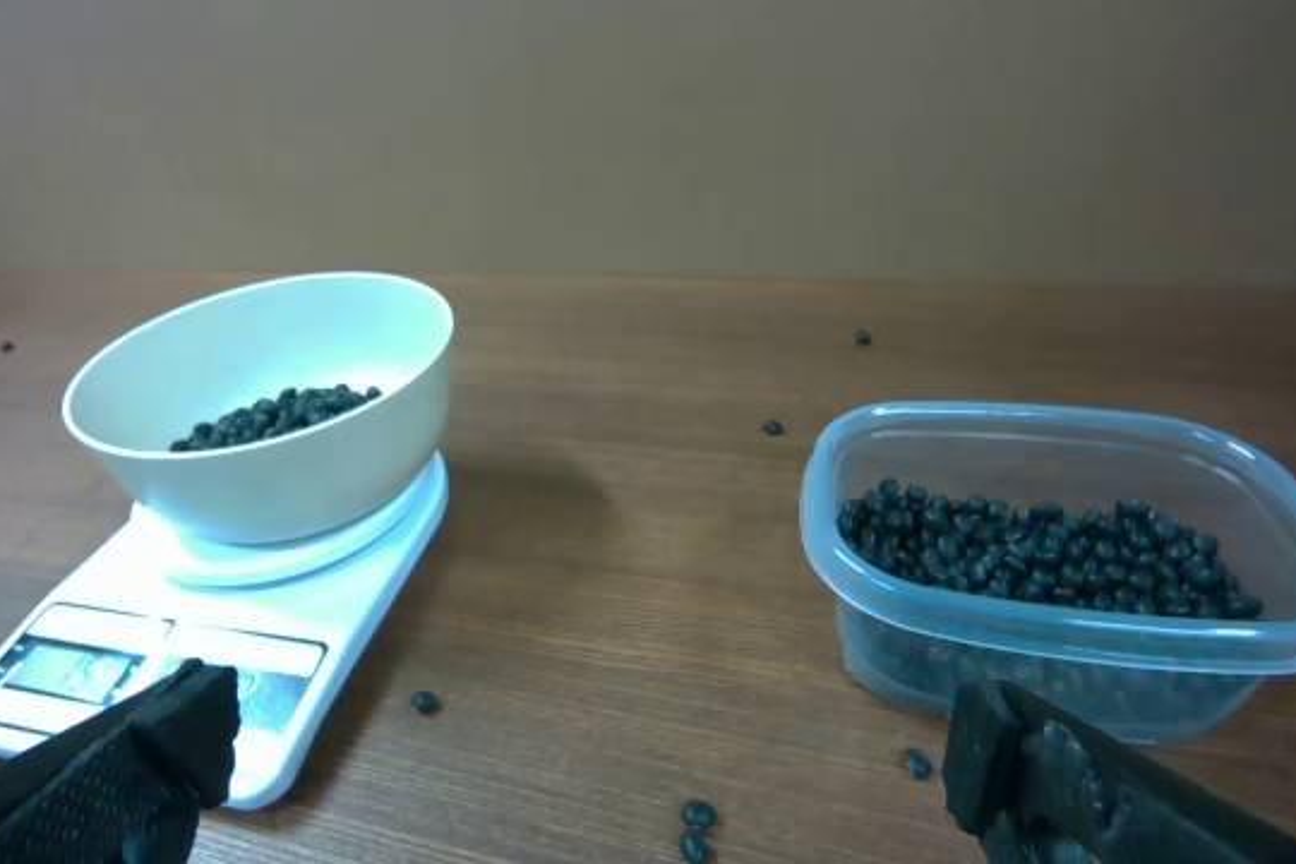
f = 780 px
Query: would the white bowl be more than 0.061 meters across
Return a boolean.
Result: true
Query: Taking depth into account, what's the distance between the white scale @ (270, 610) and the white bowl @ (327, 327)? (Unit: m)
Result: 0.162 meters
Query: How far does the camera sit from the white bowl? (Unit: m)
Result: 0.419 meters
